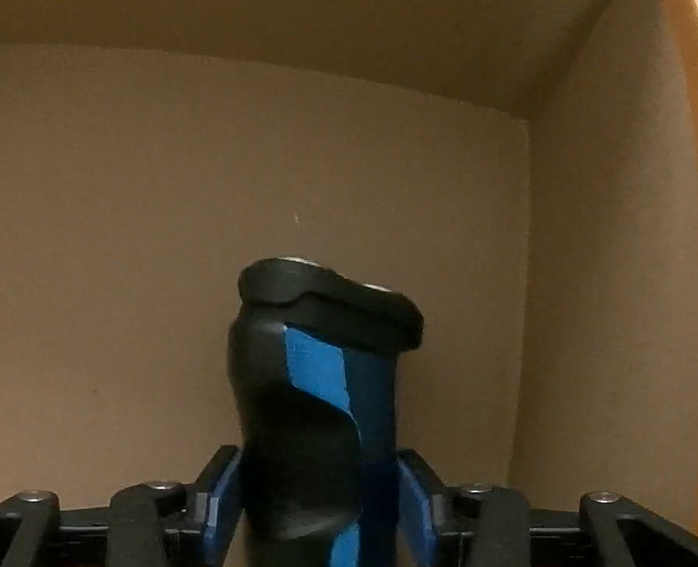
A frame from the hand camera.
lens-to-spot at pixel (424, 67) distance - 0.23 m
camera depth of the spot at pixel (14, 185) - 0.21 m
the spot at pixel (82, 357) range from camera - 0.19 m
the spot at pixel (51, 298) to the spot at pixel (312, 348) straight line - 0.12 m
